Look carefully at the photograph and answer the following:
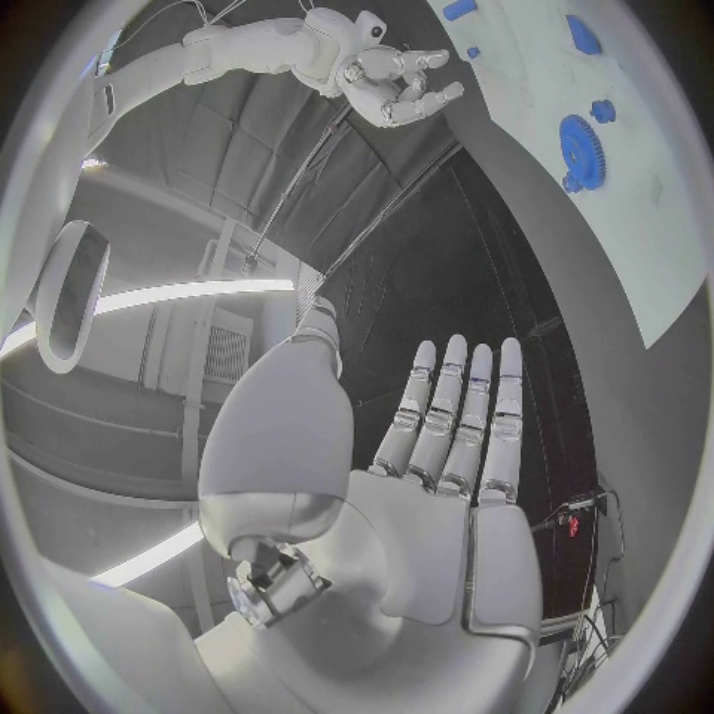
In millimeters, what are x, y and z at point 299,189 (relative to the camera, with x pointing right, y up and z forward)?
(-362, 792, 1006)

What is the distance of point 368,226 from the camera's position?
50.16 inches

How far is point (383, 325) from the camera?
44.89 inches

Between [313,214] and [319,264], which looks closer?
[313,214]

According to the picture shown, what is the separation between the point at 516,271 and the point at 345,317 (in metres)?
1.001

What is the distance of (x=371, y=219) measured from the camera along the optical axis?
1.253 m

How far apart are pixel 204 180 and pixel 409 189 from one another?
1.244 metres

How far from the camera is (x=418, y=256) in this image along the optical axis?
40.31 inches

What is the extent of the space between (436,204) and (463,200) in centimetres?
18.7

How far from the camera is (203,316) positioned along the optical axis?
1.290 meters

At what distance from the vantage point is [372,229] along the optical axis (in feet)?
4.065

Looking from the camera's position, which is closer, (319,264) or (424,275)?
(424,275)

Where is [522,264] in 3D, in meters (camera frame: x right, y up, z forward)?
(0.602, 0.278, 0.578)

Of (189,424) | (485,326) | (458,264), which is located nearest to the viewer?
(485,326)

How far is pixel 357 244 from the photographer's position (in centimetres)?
131.4

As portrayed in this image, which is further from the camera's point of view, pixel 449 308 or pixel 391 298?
pixel 391 298

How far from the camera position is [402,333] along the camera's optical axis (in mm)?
1061

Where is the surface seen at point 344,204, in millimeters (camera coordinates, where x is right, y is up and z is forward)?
(-107, 776, 1143)

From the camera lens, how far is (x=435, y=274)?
3.160 feet

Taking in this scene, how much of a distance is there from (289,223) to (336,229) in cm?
31.9

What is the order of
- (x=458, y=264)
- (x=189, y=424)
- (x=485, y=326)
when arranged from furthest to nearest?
(x=189, y=424)
(x=458, y=264)
(x=485, y=326)

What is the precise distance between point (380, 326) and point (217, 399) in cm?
132.1

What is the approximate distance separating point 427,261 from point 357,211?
1.826 feet
